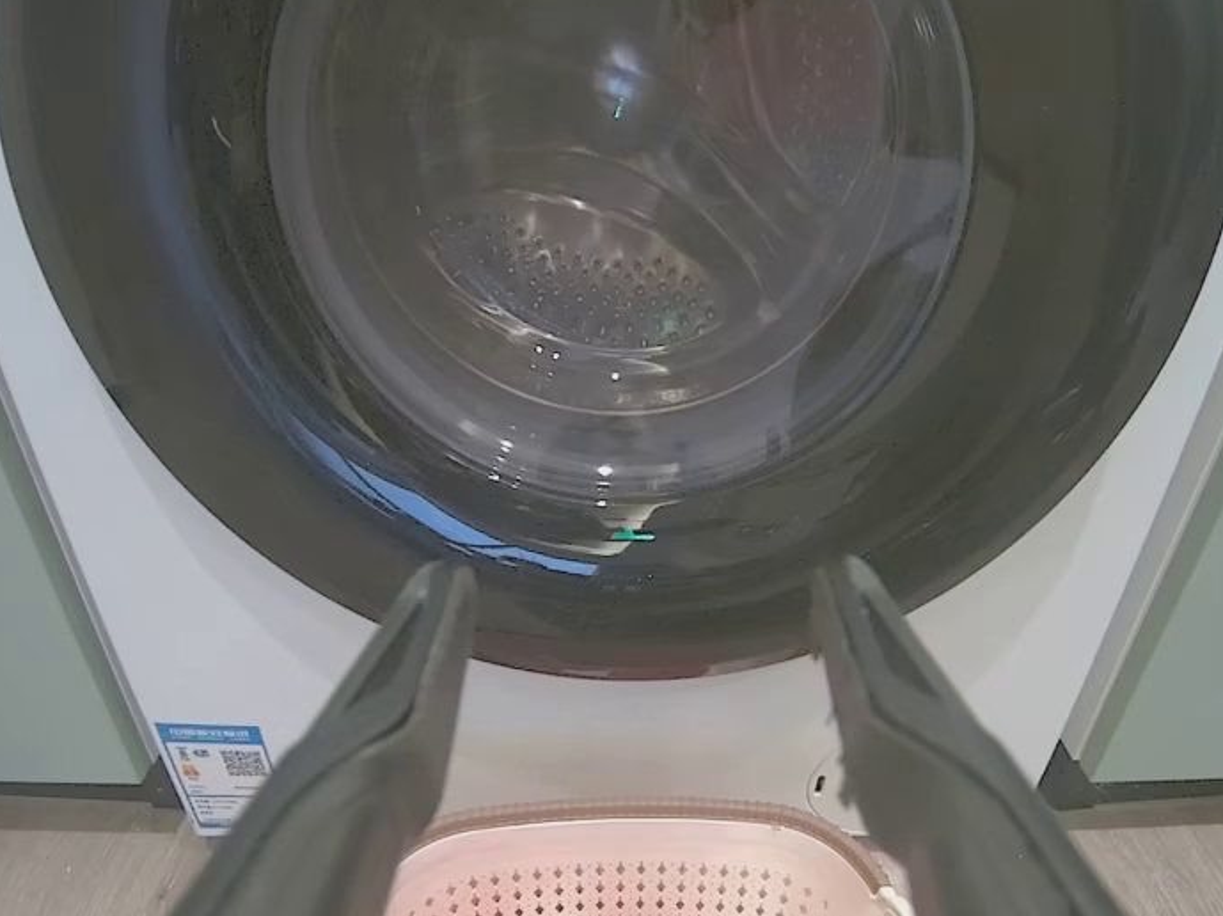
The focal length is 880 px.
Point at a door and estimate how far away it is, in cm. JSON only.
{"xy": [103, 311], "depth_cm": 37.4}
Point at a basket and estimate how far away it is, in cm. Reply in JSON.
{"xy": [636, 884], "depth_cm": 54.3}
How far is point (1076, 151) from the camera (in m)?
0.349
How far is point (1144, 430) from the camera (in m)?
0.455
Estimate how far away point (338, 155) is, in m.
0.390
